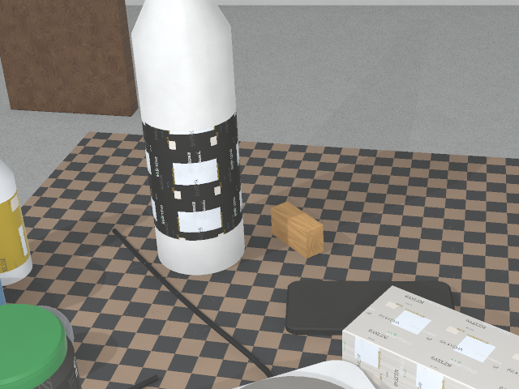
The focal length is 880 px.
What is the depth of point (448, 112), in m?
3.019
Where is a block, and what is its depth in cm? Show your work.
Pixel: (297, 229)
Edge pixels: (271, 212), (323, 247)
Span in pixels = sqrt((323 - 271)^2 + (247 - 212)^2) = 63 px
Real span: about 6.5 cm
Distance = focal length * real span / span in pixels = 880 * 6.5 / 63 = 90.8 cm
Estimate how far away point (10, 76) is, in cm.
312.9
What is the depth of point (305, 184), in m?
0.997
